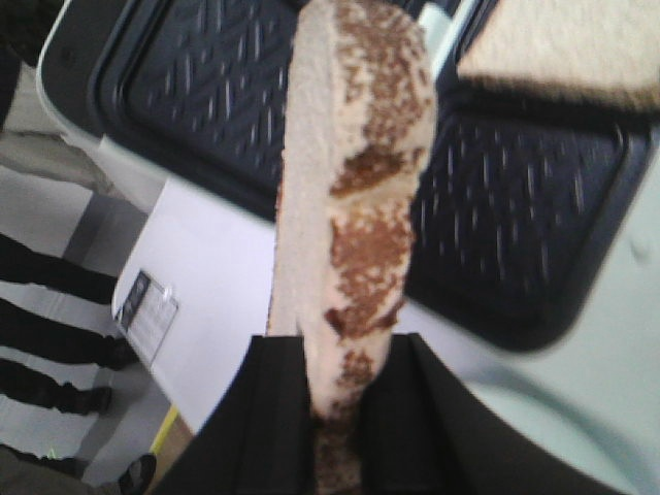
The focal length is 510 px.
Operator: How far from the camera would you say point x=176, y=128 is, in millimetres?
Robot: 267 millimetres
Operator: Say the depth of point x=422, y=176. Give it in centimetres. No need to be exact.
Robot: 30 centimetres
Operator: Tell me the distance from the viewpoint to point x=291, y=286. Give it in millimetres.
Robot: 139 millimetres
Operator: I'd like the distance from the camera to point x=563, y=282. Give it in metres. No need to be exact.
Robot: 0.22 metres
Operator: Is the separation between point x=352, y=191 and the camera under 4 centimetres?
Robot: no
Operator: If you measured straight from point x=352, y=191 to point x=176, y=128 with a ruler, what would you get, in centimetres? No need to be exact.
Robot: 20 centimetres
